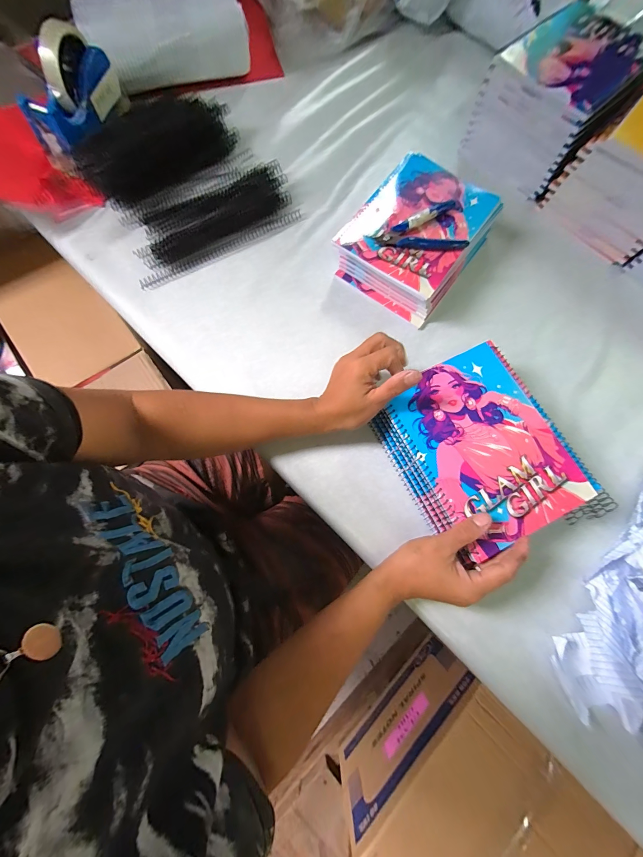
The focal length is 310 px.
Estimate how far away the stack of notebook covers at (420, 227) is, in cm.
44.0
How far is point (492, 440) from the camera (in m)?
0.330
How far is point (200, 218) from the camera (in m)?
0.451
